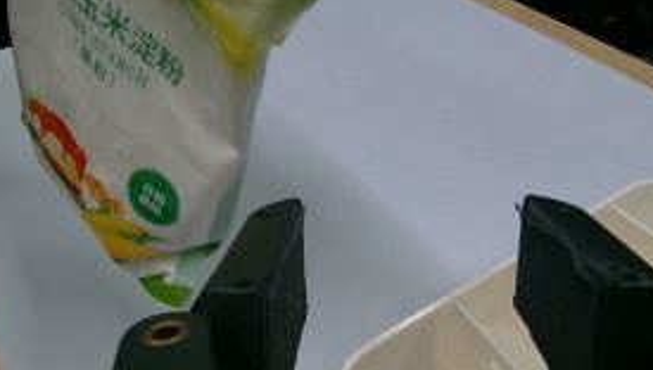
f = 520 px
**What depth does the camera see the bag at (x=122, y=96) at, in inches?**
7.4 in

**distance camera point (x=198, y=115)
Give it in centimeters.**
16.6 cm

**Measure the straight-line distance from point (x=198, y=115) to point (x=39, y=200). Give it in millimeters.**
237 mm

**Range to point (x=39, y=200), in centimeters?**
35.1 cm

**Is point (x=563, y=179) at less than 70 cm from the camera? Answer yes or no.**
Yes

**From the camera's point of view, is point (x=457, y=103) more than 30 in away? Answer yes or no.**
No

